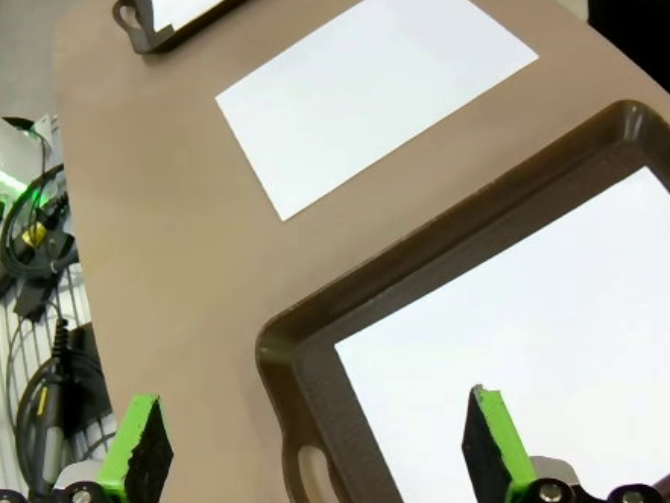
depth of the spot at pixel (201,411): 45.2cm
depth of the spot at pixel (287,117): 56.1cm
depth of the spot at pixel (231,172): 55.5cm
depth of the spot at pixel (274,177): 53.2cm
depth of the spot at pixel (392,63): 54.5cm
